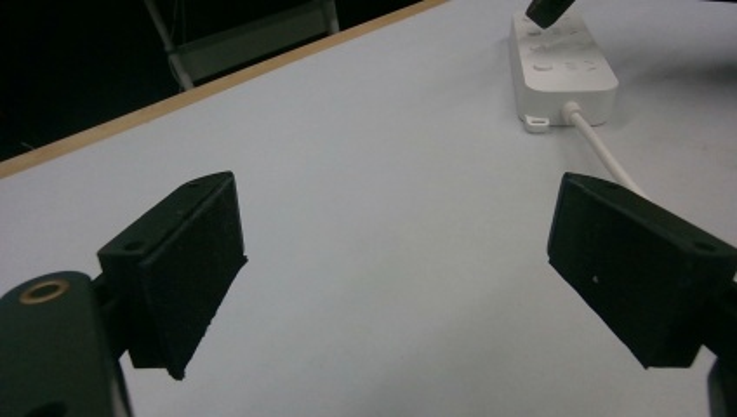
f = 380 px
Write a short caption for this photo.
A robot gripper's open dark jaws hover over a pale tabletop with a white power strip on it.

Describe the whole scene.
Two dark gripper jaws are held apart in front of a mostly bare, pale tabletop with a light brown edge. A white power strip with a dark plug in it sits toward the upper right, its white cord running down to the right. Beyond the table's edge the background is very dark.

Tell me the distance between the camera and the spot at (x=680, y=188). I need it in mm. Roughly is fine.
It's roughly 242 mm from the lens.

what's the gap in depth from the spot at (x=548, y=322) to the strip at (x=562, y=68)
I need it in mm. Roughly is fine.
The strip at (x=562, y=68) is 132 mm farther back.

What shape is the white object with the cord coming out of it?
It is a long rectangular block with rounded corners.

